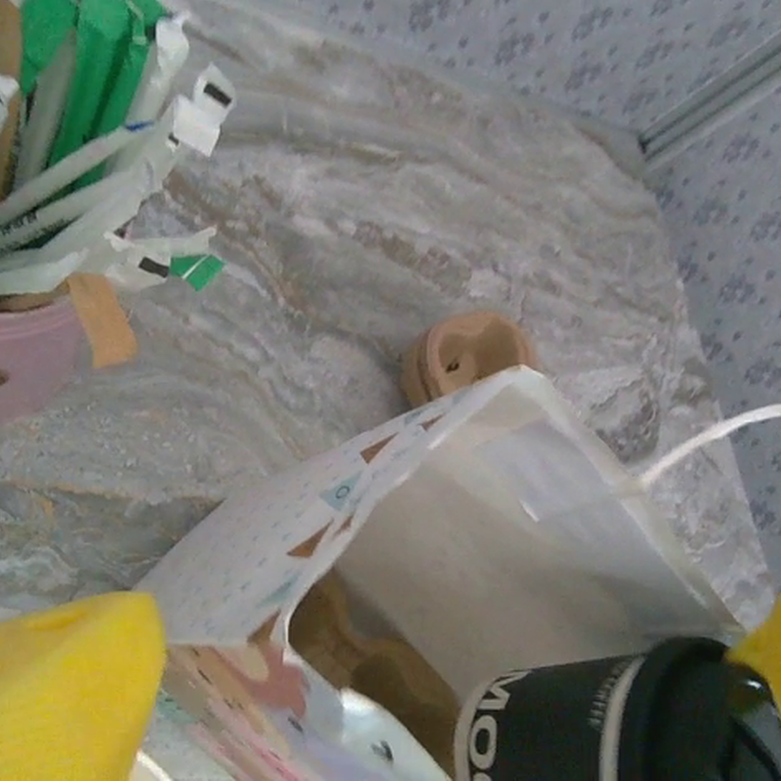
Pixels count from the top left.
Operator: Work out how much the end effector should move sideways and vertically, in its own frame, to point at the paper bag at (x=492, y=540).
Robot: 1.3 cm right, 11.6 cm down.
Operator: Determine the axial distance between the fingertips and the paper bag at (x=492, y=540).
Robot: 16.3 cm.
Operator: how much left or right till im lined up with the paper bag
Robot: 1.3 cm right.
